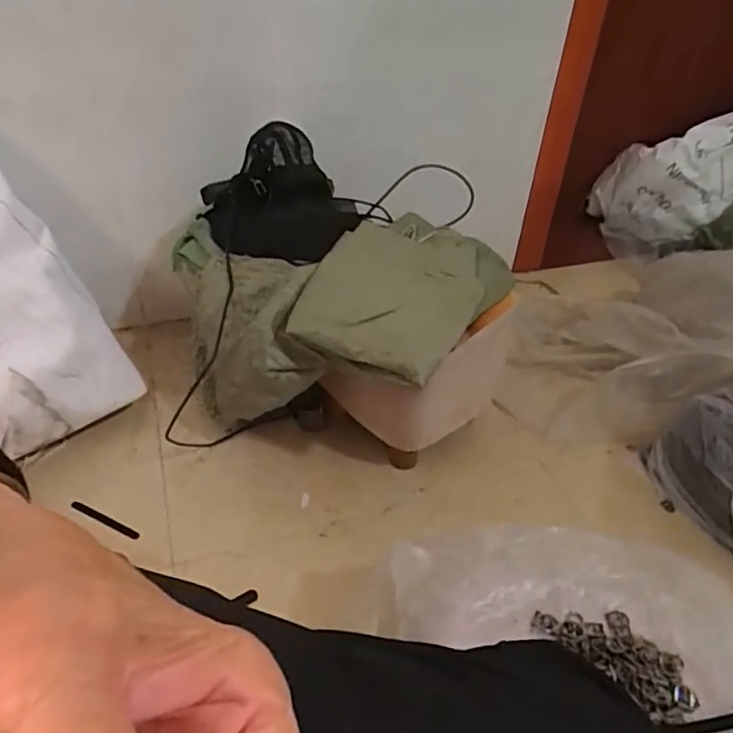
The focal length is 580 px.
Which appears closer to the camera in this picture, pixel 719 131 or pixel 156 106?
pixel 156 106

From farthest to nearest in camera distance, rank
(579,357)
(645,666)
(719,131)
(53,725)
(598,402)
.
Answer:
1. (719,131)
2. (579,357)
3. (598,402)
4. (645,666)
5. (53,725)

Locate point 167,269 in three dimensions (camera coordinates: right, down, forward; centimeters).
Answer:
(-36.6, -17.9, 106.9)

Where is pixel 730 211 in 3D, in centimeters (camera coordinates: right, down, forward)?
(94.9, -40.3, 151.2)

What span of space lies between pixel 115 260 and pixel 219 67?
399 mm

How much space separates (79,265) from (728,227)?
153.5cm

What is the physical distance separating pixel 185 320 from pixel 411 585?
29.18 inches

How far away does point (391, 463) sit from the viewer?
933 millimetres

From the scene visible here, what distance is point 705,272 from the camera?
1.08 m

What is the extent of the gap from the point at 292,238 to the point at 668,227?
110.2cm

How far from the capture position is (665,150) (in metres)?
1.53

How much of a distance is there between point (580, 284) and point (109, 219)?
1003 millimetres

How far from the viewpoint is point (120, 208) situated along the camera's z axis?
1.00m

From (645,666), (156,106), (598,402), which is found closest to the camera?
(645,666)

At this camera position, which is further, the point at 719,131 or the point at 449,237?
the point at 719,131

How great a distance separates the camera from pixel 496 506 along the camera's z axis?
0.90m

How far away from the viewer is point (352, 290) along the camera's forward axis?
823mm

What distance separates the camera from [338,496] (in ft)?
2.90

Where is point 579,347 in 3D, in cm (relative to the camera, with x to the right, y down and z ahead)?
(41.1, -3.6, 112.2)

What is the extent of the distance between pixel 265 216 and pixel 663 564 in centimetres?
71.8

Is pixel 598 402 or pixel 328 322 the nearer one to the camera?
pixel 328 322

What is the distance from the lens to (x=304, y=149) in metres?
0.86

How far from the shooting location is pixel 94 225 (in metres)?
1.01
